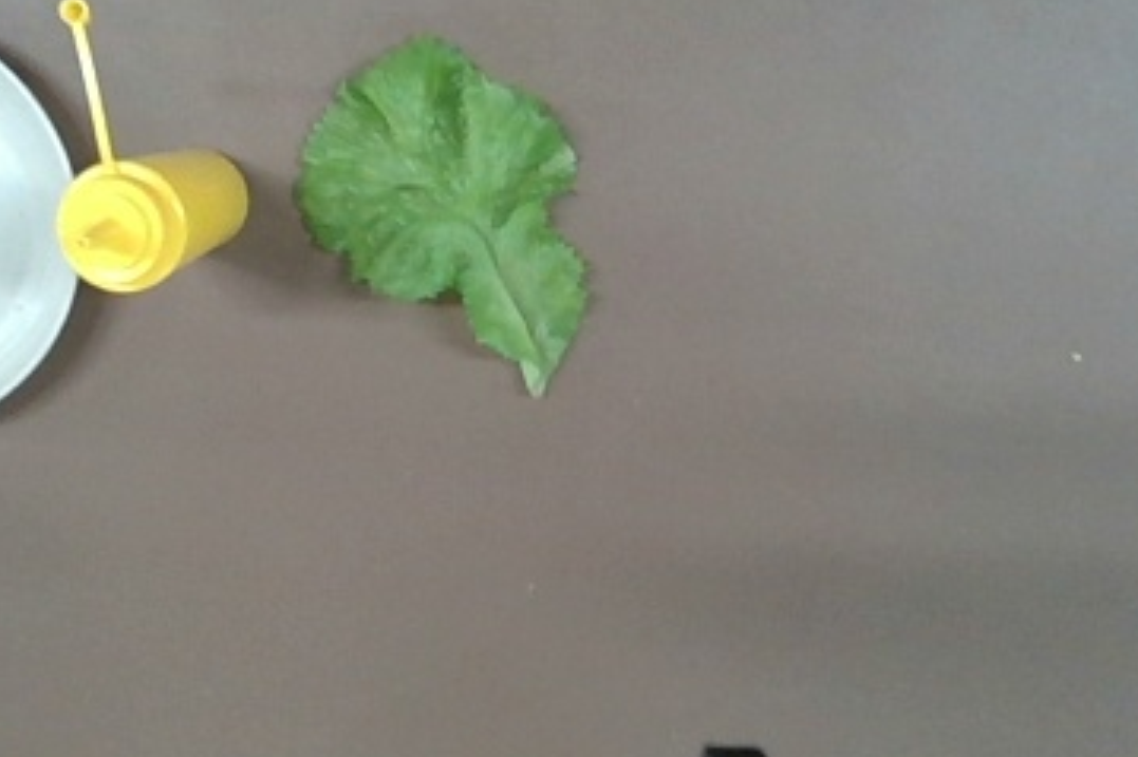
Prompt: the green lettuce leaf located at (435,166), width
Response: Roughly 14.4 cm

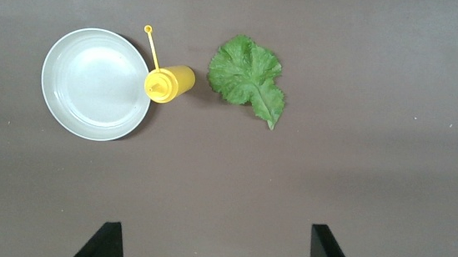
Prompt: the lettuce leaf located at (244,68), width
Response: Roughly 14.2 cm

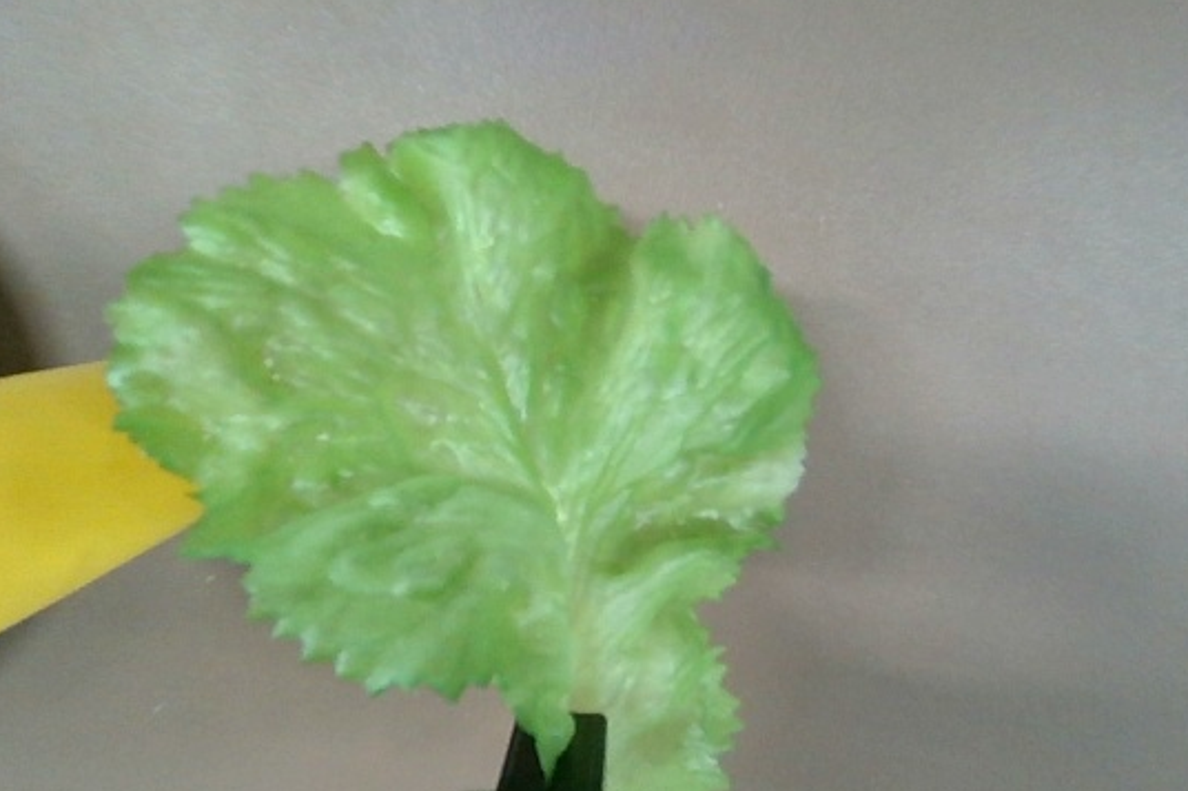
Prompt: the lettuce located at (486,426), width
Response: Roughly 11.6 cm

